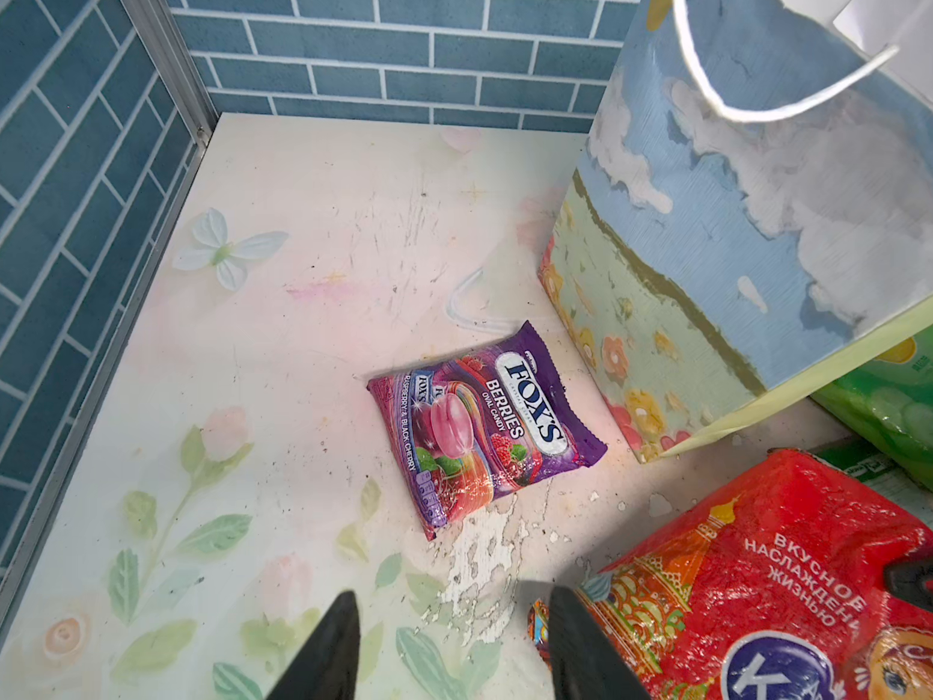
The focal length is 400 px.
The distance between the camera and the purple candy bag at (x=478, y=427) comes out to 32.9 centimetres.
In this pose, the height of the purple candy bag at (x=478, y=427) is 3.3 centimetres.
